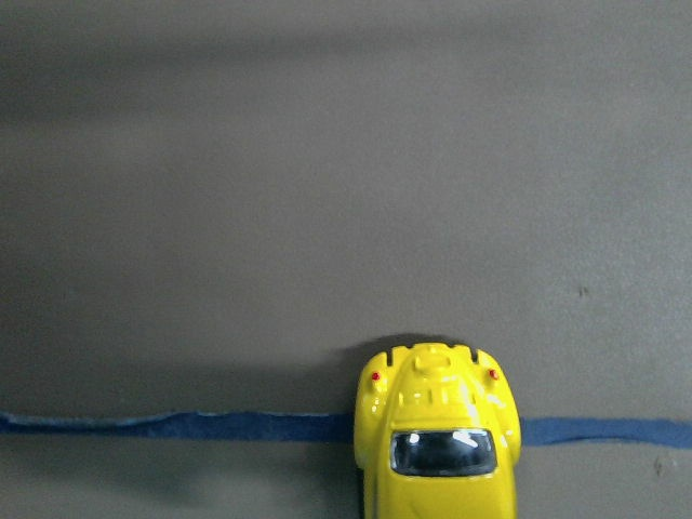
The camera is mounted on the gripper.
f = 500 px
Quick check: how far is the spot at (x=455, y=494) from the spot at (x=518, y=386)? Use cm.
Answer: 4.8
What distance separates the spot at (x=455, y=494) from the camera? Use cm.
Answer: 12.3
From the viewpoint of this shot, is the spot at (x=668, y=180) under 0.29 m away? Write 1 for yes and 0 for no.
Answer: 1
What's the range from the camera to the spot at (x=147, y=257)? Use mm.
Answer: 159
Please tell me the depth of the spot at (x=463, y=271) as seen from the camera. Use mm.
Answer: 154
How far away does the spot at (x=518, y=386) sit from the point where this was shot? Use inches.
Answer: 6.2
